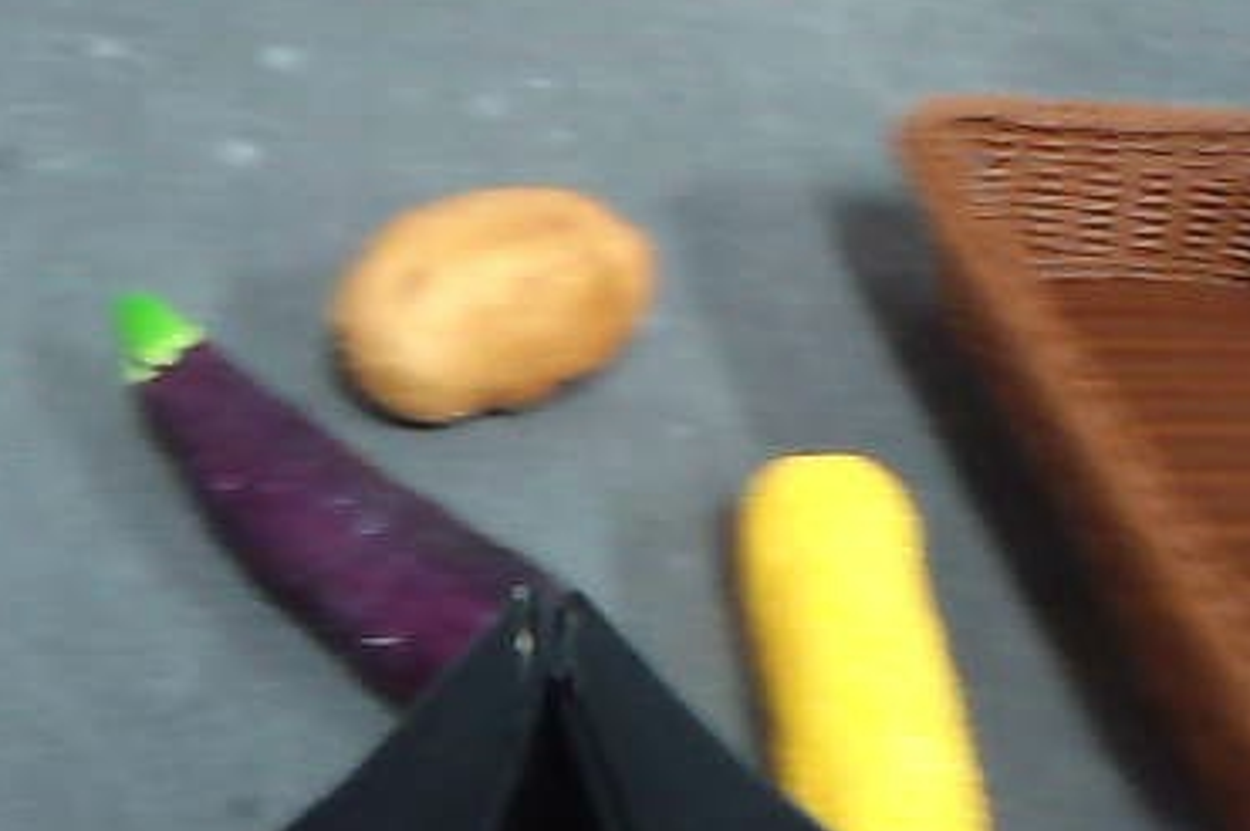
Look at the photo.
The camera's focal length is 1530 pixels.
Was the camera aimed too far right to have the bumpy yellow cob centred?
no
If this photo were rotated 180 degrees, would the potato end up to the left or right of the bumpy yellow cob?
right
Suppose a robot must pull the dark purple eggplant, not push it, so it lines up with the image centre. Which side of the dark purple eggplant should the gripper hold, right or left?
right
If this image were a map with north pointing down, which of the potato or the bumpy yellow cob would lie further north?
the bumpy yellow cob
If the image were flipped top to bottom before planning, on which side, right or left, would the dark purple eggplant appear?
left
